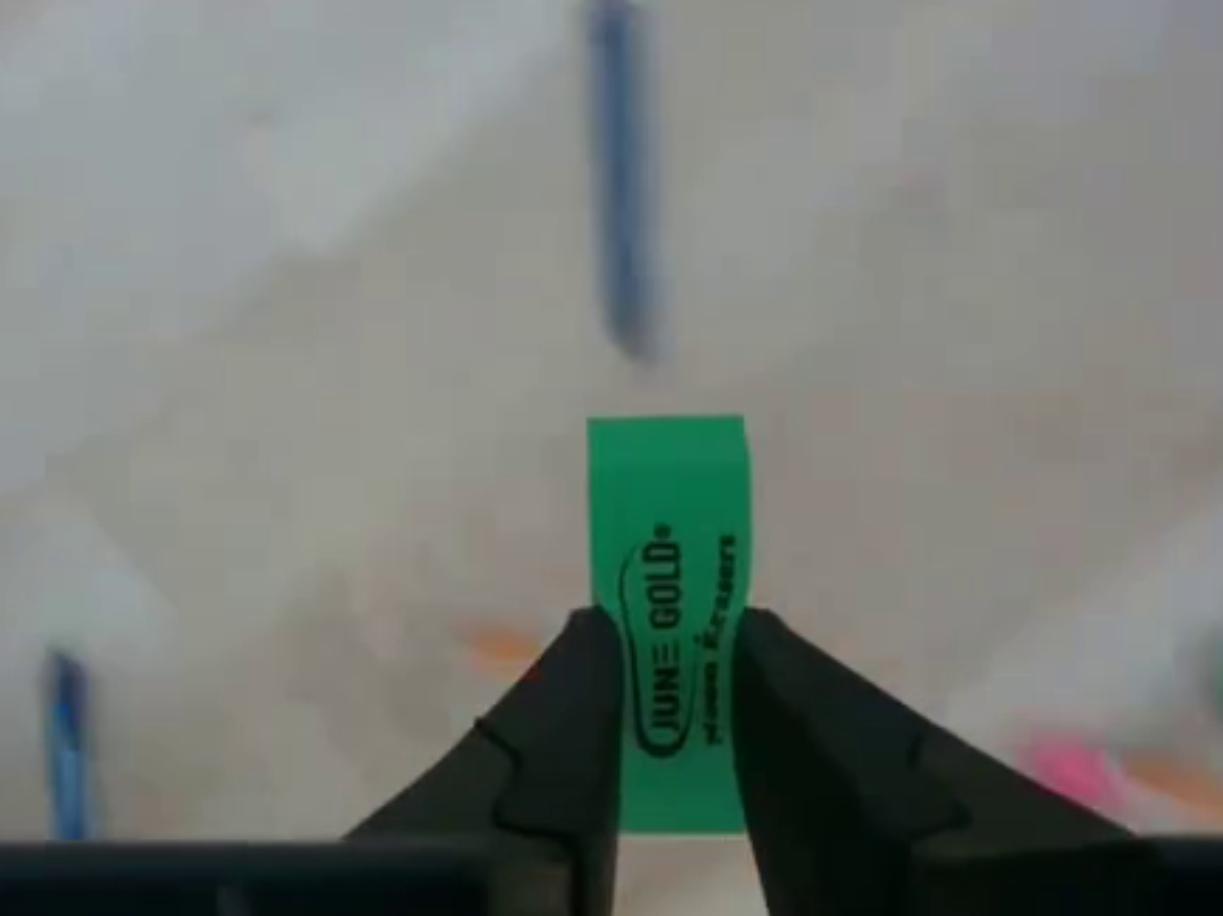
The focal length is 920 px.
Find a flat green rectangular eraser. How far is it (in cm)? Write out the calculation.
Pixel: (669, 593)
Edges: (669, 418), (669, 832)
Size in pixels = 832 − 418 = 414 px
Physical size ≈ 5.0 cm
Distance = focal length × physical size / size in pixels = 920 × 5.0 / 414 = 11.1 cm
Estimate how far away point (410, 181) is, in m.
0.230
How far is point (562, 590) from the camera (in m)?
0.246
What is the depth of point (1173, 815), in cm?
25.2
